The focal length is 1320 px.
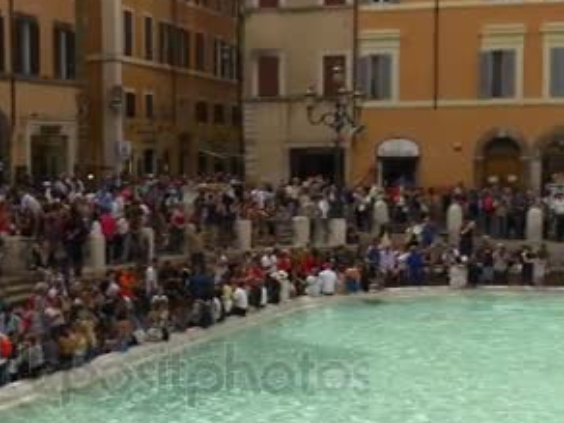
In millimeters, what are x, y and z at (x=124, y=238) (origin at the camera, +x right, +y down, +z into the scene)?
(-3195, 546, 26724)

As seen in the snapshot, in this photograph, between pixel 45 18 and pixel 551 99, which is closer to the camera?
pixel 45 18

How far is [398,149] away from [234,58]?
48.2 feet

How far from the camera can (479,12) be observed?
137 feet

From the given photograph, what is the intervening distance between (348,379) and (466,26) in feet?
77.4

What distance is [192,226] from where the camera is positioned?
94.4ft

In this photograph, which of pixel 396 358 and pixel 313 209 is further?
pixel 313 209

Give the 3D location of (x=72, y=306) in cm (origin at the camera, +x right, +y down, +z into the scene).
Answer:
(-342, 154, 2141)

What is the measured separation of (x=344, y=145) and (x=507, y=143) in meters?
5.12

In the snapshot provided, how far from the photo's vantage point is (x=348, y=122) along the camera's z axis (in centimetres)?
4002

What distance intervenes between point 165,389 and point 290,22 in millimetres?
26230

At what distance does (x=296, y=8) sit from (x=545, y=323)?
20.1 metres

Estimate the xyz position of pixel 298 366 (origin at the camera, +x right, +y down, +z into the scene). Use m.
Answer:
(0.27, 2.51, 21.46)

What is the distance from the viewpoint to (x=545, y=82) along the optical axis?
41141 mm

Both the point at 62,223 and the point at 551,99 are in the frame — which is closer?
the point at 62,223

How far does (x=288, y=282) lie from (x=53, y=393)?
10673 mm

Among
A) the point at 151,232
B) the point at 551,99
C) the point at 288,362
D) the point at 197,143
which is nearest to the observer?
the point at 288,362

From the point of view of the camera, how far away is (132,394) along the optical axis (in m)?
19.0

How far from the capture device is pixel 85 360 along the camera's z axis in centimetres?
2031

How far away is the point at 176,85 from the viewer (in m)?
48.1

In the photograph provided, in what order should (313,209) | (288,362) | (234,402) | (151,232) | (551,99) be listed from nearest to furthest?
1. (234,402)
2. (288,362)
3. (151,232)
4. (313,209)
5. (551,99)

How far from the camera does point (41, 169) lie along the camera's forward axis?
3539 centimetres

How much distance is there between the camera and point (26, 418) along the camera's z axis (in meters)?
17.3
